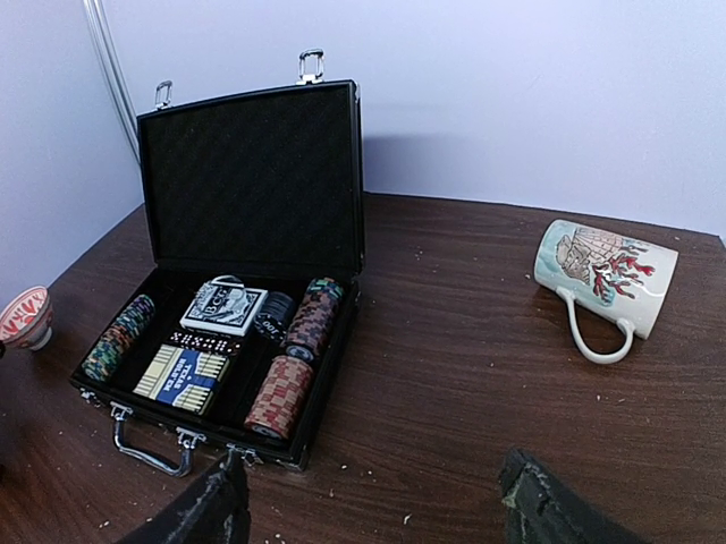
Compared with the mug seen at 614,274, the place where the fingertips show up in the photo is lower.
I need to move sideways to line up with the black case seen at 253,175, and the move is 13.3 cm to the left.
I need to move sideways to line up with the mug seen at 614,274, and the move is 22.6 cm to the right.
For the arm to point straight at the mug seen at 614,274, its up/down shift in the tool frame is 4.1 cm down.
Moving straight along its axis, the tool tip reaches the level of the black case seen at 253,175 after 35.9 cm.
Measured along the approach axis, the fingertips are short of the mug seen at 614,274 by 21.9 cm.
